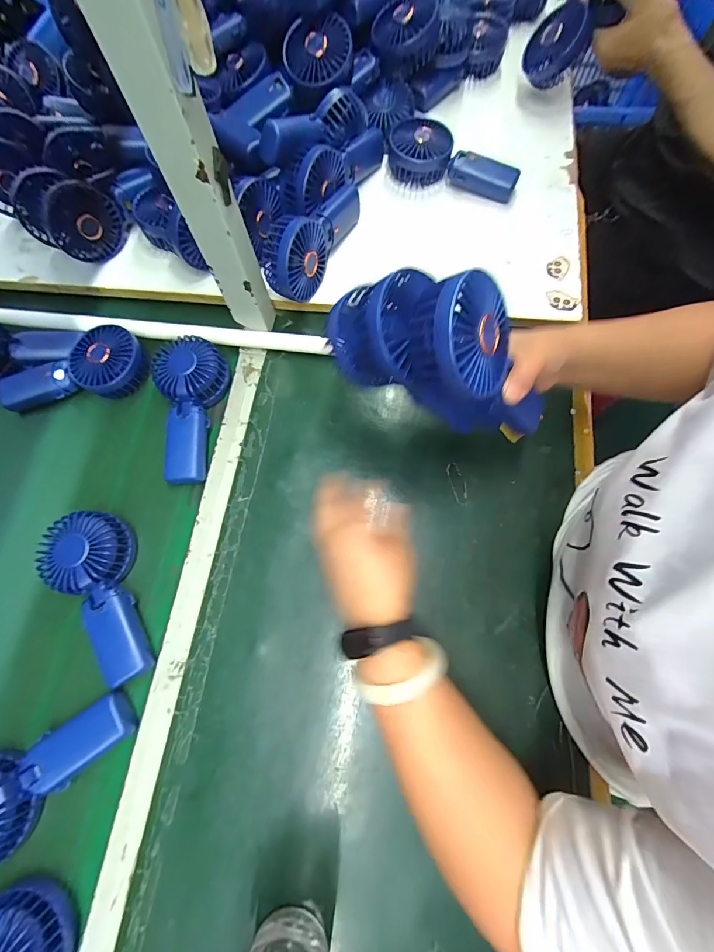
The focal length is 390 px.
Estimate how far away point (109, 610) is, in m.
0.389
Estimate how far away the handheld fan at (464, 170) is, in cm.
55.6
